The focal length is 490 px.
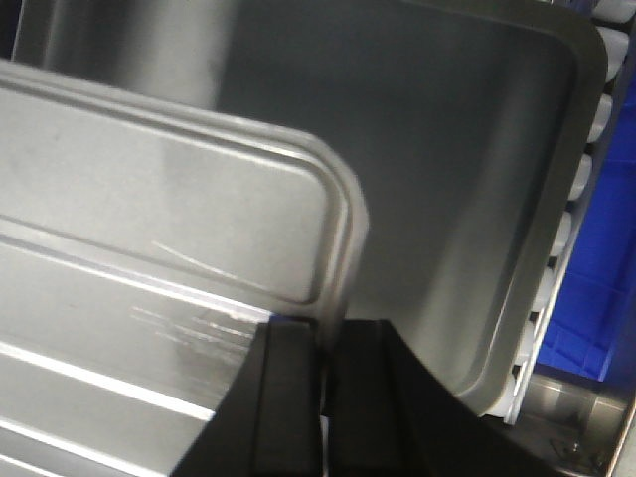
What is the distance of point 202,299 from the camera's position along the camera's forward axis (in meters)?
0.129

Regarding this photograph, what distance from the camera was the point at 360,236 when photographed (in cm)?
11.5

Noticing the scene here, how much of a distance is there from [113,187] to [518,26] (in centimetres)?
25.6

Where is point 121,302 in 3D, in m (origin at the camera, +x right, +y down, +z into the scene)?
(-0.054, 0.023, 0.137)

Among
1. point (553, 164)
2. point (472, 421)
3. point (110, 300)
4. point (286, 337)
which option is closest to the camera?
point (472, 421)

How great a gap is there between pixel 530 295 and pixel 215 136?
0.245 meters

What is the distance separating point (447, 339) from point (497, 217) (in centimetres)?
8.2

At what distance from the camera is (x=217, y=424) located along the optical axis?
7.5cm

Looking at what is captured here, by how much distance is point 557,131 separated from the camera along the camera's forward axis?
29.5 centimetres

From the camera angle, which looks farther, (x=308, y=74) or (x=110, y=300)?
(x=308, y=74)

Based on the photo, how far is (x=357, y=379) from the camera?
0.090 metres

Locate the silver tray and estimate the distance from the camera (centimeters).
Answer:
[150,199], 12.7 centimeters

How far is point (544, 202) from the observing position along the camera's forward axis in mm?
298

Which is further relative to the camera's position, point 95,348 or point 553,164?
point 553,164

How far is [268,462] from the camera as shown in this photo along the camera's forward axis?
68mm

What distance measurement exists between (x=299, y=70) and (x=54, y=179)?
0.656 ft

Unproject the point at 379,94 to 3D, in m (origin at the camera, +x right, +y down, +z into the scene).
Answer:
(0.038, -0.077, 0.299)

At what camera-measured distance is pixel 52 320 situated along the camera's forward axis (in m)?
0.146
